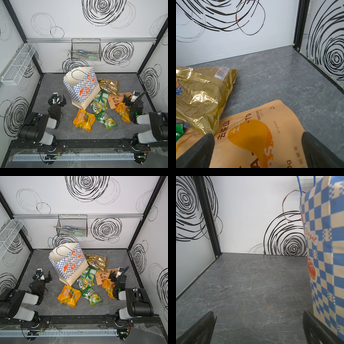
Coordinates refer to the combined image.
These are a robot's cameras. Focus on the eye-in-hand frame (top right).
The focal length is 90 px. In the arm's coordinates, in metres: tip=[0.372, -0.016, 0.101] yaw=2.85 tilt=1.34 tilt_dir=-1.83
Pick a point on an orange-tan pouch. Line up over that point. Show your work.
Orange-tan pouch: pixel (257, 131)
Going straight down, the gripper lands at: (260, 153)
Offset right in the image: about -0.005 m
Offset up in the image: about 0.029 m
Image right, in the arm's axes = (cos(yaw), sin(yaw)) = (cos(2.85), sin(2.85)) = (-0.958, 0.287)
Image up, in the arm's axes = (-sin(yaw), cos(yaw)) = (-0.287, -0.958)
Move = offset right * image right + offset up * image up = -0.005 * (-0.958, 0.287) + 0.029 * (-0.287, -0.958) = (-0.004, -0.029) m
Goal = tip + move = (0.372, -0.016) + (-0.004, -0.029) = (0.368, -0.045) m
Length of the move = sqrt((-0.004)^2 + (-0.029)^2) = 0.029 m
Already lined up (within 0.02 m)? 0.029 >= 0.02, so no
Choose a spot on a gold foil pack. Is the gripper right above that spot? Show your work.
Gold foil pack: pixel (191, 94)
Going straight down, the gripper lands at: (260, 153)
Offset right in the image: about -0.149 m
Offset up in the image: about 0.106 m
Image right, in the arm's axes = (cos(yaw), sin(yaw)) = (cos(2.85), sin(2.85)) = (-0.958, 0.287)
Image up, in the arm's axes = (-sin(yaw), cos(yaw)) = (-0.287, -0.958)
Move = offset right * image right + offset up * image up = -0.149 * (-0.958, 0.287) + 0.106 * (-0.287, -0.958) = (0.112, -0.144) m
Goal = tip + move = (0.372, -0.016) + (0.112, -0.144) = (0.484, -0.160) m
Length of the move = sqrt(0.112^2 + (-0.144)^2) = 0.182 m
Lined up (within 0.02 m)? 0.182 >= 0.02, so no
